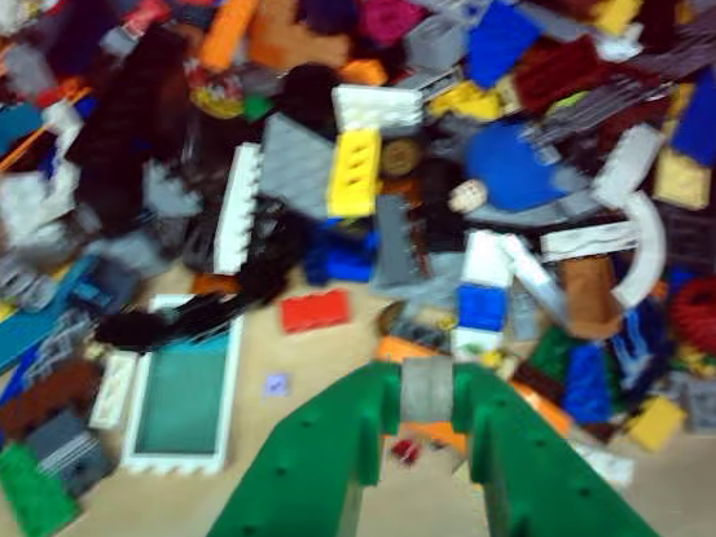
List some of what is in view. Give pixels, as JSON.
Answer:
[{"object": "orange plate", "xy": [434, 432]}, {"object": "red brick", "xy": [315, 311]}]

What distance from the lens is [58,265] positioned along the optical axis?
20.1 centimetres

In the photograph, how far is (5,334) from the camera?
194mm

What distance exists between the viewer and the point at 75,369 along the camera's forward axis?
0.610 feet

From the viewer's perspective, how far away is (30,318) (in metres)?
0.195

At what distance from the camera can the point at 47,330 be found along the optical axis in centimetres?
19.3

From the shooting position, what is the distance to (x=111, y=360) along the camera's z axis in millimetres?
190

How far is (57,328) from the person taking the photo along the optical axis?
0.632 ft
